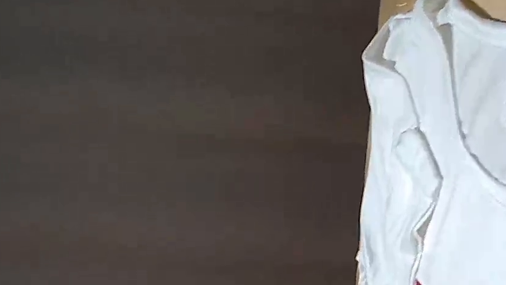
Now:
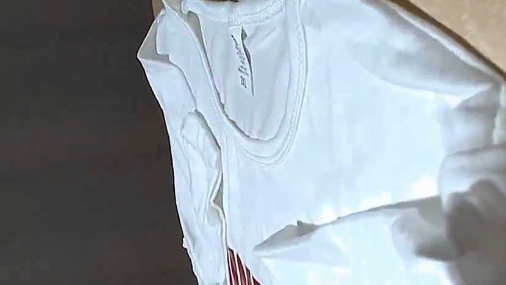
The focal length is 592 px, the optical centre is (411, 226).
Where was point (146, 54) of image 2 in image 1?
[370, 56]
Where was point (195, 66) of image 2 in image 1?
[431, 82]
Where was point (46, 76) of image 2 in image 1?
[242, 51]
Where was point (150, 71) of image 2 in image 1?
[370, 74]
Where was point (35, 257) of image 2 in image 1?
[192, 220]
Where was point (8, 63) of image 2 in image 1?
[209, 31]
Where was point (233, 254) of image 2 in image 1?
out of view
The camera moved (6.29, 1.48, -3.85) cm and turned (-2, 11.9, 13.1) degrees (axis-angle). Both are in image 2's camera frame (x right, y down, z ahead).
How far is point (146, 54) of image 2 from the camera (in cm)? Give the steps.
Same point in image 1: (370, 56)
Lens distortion: too large to triangulate
Depth: about 45.5 cm
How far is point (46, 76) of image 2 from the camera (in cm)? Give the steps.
Same point in image 1: (242, 51)
Lens distortion: too large to triangulate
Depth: about 92.6 cm
